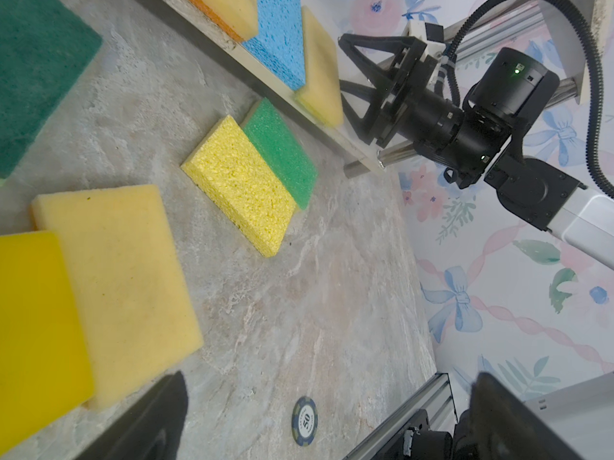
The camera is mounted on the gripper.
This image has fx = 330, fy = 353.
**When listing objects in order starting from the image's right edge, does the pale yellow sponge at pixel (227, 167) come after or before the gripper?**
After.

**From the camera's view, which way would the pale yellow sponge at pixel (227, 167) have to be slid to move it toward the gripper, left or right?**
Right.

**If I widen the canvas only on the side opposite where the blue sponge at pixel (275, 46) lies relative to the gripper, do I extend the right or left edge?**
Right.

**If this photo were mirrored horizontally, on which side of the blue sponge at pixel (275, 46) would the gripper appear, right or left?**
Left.

